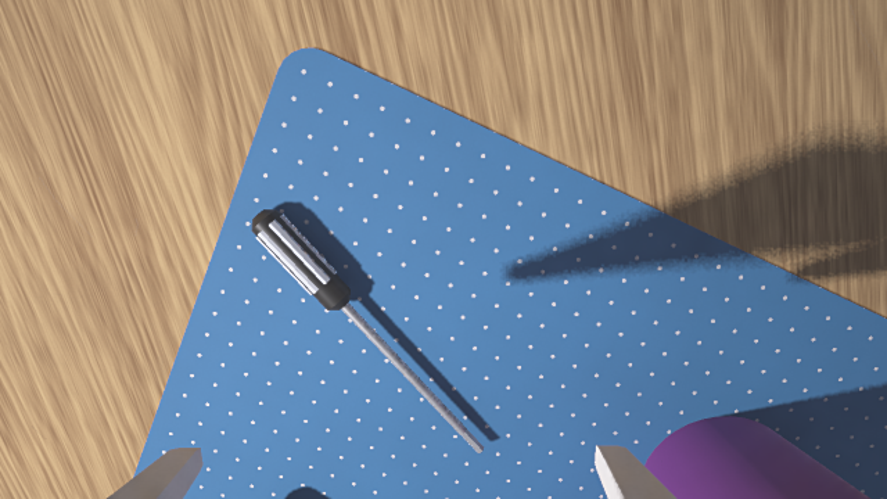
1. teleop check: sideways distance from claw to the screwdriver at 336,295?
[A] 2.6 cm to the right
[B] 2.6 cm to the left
B
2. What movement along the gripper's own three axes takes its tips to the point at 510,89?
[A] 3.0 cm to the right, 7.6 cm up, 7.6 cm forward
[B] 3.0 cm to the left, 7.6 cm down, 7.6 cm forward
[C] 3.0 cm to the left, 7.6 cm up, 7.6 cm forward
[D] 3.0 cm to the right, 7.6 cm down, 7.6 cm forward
A
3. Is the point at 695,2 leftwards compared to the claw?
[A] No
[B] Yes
A
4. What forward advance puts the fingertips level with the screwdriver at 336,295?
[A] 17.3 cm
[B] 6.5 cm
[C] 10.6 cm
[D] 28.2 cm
B
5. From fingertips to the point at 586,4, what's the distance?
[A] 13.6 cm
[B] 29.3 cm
A
